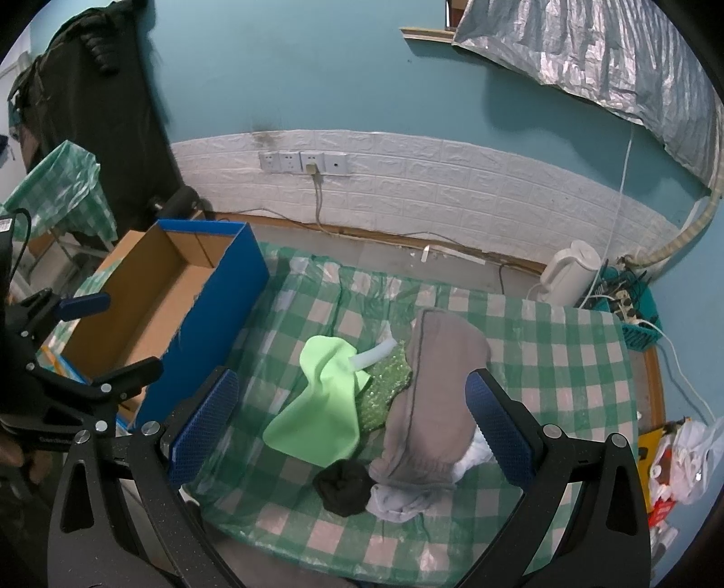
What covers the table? A green and white checked tablecloth covers it.
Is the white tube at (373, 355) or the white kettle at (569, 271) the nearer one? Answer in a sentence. For the white tube at (373, 355) versus the white kettle at (569, 271), closer to the camera is the white tube.
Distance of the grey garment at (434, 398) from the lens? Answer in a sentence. The depth at the grey garment at (434, 398) is 10.2 in.
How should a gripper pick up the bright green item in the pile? Pinch a loose part of it that is clear of the other items, then lift it slowly so they aren't dragged along.
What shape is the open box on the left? It is rectangular, with straight sides and an open top.
